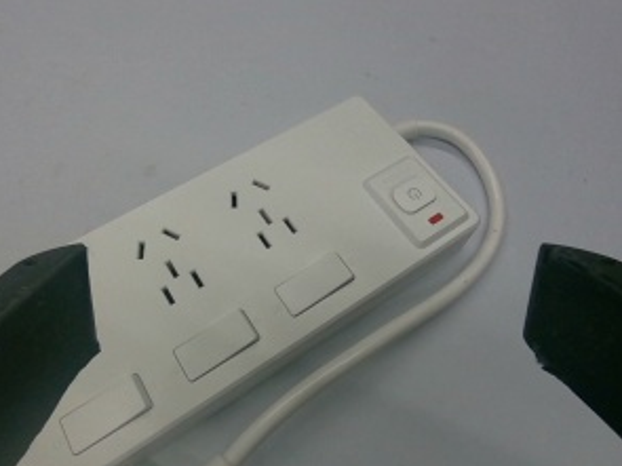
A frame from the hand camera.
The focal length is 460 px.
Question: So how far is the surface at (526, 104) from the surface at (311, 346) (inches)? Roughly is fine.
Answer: 7 inches

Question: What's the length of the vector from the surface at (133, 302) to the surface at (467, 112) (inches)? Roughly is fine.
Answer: 8 inches

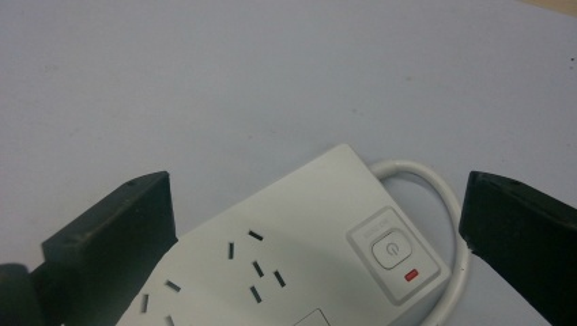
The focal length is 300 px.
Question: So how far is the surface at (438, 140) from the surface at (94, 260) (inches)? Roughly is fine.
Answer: 8 inches

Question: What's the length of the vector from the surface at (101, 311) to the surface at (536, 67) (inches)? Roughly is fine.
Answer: 12 inches

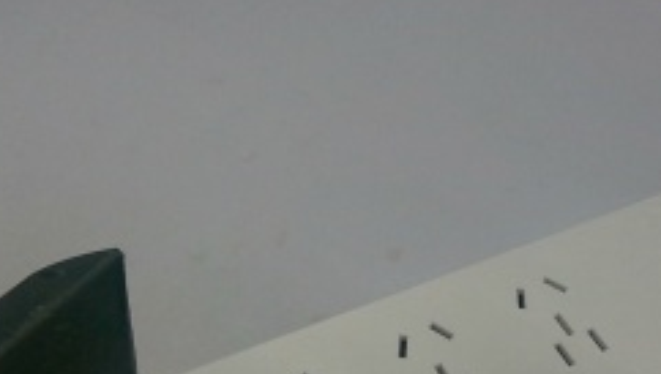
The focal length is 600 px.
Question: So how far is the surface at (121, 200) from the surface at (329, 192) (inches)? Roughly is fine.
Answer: 4 inches

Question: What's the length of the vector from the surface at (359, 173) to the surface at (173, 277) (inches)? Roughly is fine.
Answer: 4 inches

